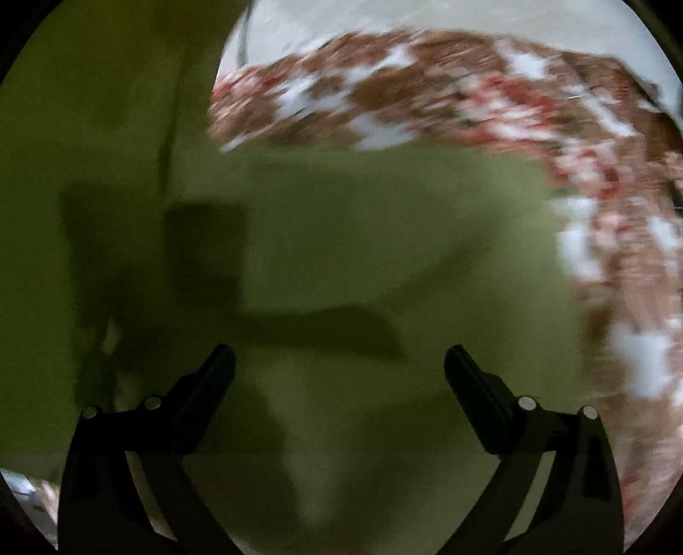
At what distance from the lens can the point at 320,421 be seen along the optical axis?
0.155 m

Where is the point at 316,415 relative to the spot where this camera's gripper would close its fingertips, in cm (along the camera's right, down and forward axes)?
(-1.8, 5.7, 2.8)

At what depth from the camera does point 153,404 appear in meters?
0.062

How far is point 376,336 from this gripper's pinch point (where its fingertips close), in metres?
0.053

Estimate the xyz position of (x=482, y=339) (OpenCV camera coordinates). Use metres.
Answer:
(0.096, 0.043, 0.156)

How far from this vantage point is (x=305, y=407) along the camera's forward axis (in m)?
0.161

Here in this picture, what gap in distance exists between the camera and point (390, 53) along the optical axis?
36.9cm

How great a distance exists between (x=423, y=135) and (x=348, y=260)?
0.210 m

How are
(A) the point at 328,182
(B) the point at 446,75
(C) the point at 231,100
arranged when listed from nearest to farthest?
(A) the point at 328,182
(B) the point at 446,75
(C) the point at 231,100

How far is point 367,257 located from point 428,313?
66mm

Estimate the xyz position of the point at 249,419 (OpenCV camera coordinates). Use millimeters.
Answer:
(-68, 105, 163)

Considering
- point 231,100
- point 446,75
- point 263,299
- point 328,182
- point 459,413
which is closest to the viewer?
point 459,413

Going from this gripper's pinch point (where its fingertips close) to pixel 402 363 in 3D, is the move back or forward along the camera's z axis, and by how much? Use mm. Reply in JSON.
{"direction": "forward", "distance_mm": 34}

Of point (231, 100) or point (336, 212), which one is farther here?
point (231, 100)

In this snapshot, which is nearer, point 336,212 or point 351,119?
point 336,212

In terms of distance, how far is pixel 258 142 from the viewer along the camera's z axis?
364 millimetres

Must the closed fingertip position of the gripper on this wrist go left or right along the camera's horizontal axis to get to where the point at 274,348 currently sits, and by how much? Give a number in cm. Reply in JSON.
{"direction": "left", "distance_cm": 5.1}

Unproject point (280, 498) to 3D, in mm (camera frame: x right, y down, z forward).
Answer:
(-42, 153, 129)

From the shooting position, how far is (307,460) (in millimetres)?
142

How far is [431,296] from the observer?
7.15 inches

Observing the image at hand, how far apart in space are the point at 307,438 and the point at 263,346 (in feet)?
0.253

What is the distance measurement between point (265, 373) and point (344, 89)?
44.8cm

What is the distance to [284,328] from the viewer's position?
0.635ft

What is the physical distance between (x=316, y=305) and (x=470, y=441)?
0.147 meters

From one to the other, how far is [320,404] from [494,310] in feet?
0.452

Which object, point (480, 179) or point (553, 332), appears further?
point (480, 179)

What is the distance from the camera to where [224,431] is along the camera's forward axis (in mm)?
160
